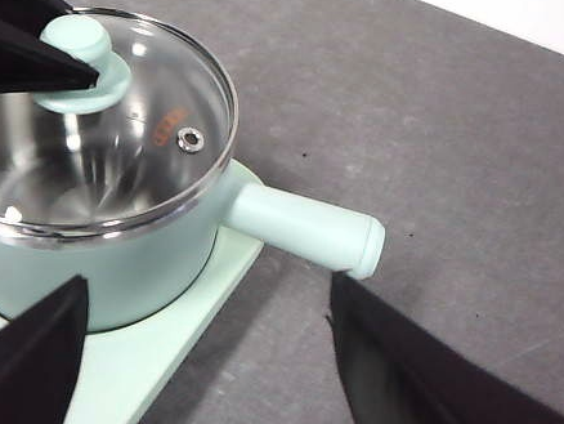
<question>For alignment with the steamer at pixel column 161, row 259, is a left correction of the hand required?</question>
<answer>Yes</answer>
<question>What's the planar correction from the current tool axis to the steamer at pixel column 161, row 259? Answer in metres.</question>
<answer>0.023 m left; 0.075 m down</answer>
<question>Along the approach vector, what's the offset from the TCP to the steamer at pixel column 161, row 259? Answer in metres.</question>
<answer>0.135 m</answer>
